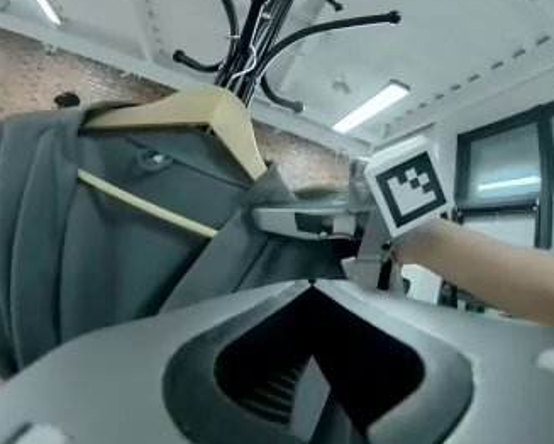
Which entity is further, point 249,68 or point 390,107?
point 390,107

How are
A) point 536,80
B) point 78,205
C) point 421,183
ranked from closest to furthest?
point 421,183
point 78,205
point 536,80

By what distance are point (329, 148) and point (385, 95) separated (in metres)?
1.589

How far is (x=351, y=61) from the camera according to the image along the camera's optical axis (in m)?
2.093

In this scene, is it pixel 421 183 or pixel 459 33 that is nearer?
pixel 421 183

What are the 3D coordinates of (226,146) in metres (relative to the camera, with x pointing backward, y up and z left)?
(-0.257, 0.076, 0.054)

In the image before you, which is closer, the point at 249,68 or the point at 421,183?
the point at 421,183

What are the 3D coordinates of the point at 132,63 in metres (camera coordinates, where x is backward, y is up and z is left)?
(-2.785, 1.961, 1.989)

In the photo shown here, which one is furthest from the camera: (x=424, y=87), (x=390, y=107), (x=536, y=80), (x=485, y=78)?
(x=390, y=107)

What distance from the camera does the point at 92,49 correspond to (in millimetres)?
2637

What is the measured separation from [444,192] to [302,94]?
10.516 feet

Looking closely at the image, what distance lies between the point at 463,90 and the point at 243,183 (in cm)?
270.6

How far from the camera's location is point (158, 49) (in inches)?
111.01

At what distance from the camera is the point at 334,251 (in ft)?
0.896

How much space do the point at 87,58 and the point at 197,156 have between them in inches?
158.21

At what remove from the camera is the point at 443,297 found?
214.3 centimetres

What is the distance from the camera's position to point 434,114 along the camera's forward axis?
88.98 inches

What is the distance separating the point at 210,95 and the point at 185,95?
0.029 meters

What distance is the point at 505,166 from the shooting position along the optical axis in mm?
1778

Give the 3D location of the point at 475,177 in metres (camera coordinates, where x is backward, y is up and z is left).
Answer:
(-2.122, 0.371, -2.013)

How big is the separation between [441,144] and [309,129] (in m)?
1.728

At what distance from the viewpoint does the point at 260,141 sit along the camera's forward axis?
10.512ft

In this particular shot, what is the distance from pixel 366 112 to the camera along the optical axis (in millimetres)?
2202
